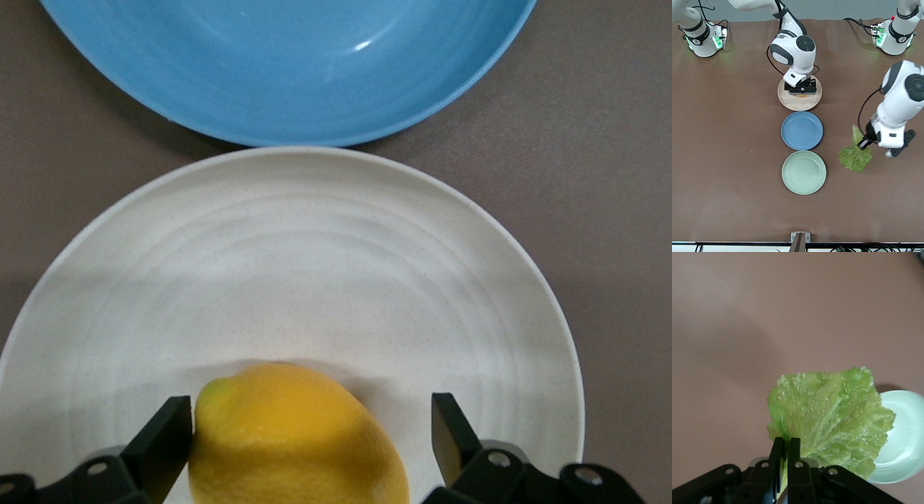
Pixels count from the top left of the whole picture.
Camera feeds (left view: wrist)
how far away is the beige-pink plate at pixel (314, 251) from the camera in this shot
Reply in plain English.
The image puts the beige-pink plate at pixel (314, 251) at a depth of 170 millimeters.
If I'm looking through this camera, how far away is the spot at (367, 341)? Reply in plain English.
The range from the camera to the spot at (367, 341) is 177 millimeters.
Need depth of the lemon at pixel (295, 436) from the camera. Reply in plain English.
The image puts the lemon at pixel (295, 436) at a depth of 127 millimeters.
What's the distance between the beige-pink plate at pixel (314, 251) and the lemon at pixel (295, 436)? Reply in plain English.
Measured point to point, the beige-pink plate at pixel (314, 251) and the lemon at pixel (295, 436) are 72 millimeters apart.
